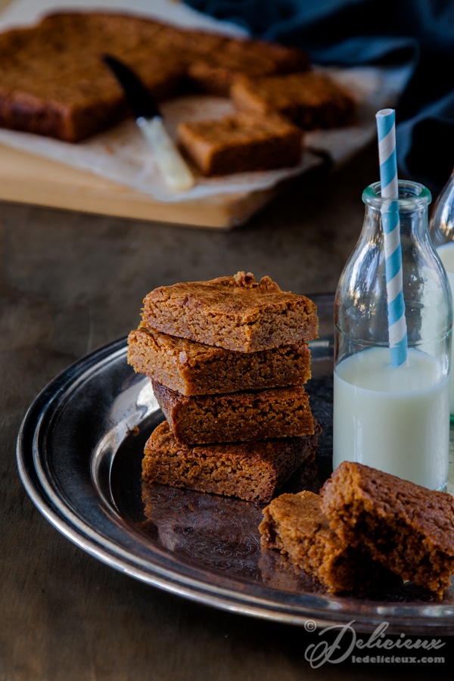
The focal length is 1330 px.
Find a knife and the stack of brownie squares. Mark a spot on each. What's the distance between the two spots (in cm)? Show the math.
Knife: pixel (152, 125), depth ≈ 110.3 cm
Stack of brownie squares: pixel (228, 385), depth ≈ 64.1 cm
Gap across the image ≈ 20.8 cm
Depth gap = 110.3 - 64.1 = 46.2 cm
Straight-line distance = √(gap across the image² + depth gap²) = √(20.8² + 46.2²) = 50.7 cm
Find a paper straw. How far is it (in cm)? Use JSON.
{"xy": [391, 236], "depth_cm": 61.1}
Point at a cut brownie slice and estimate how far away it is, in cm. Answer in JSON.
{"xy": [214, 365], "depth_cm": 63.5}
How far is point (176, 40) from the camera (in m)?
1.34
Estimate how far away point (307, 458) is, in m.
0.68
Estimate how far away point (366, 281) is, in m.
0.64
